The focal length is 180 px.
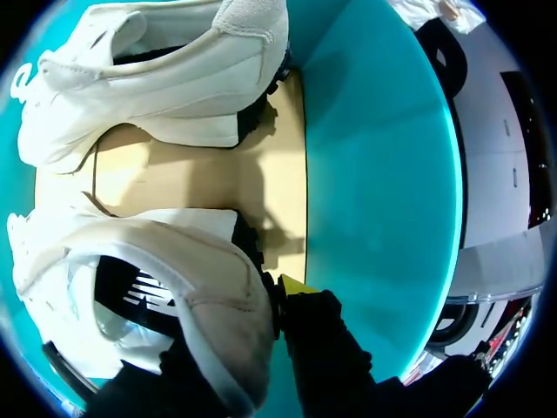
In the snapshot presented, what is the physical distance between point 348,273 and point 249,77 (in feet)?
0.432

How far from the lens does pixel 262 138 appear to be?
158mm

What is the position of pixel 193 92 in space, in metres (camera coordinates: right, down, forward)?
(-0.040, -0.059, 0.075)

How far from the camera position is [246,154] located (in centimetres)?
15.5

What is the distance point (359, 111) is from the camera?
0.309 ft

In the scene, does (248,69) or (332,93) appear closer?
(248,69)

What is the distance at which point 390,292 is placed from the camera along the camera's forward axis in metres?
0.074

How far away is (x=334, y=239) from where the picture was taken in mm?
128

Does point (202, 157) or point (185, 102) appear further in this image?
point (202, 157)

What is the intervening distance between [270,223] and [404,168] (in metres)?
0.118

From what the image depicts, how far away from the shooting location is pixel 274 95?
158 millimetres

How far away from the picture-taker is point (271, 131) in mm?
160

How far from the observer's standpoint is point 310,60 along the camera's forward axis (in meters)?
0.140

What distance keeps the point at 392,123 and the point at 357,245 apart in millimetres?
74

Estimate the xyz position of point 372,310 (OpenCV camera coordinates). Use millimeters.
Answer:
(58, 59, 83)

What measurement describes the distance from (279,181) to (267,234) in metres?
0.048

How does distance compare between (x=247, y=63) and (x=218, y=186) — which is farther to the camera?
(x=218, y=186)

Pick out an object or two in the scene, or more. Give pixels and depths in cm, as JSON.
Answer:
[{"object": "held sneaker", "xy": [175, 288], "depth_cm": 6.3}]
